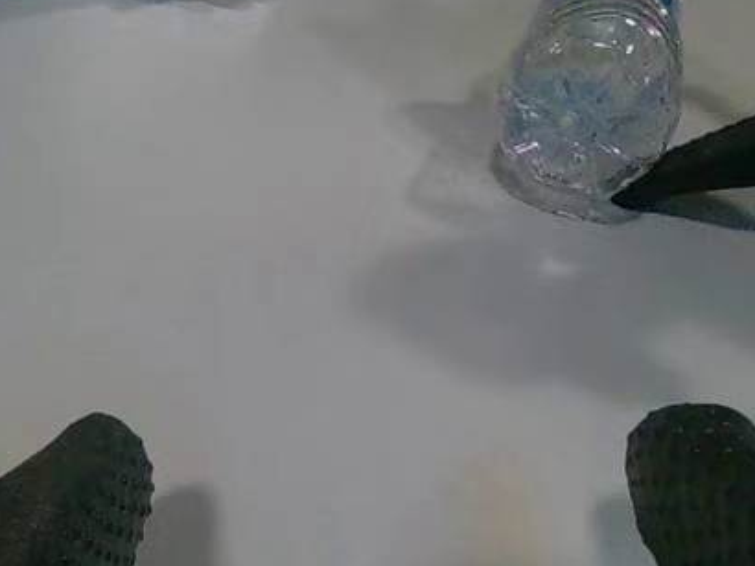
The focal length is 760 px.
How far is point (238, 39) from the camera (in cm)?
27.0
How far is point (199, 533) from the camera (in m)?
0.12
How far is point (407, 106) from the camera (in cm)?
24.9
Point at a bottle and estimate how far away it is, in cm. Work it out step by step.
Location: (593, 87)
Edges: (521, 48), (674, 124)
Size in pixels = √((674 - 521)² + (124 - 48)²) = 171 px
Physical size ≈ 4.9 cm
Distance = focal length · physical size / size in pixels = 760 · 4.9 / 171 = 21.8 cm
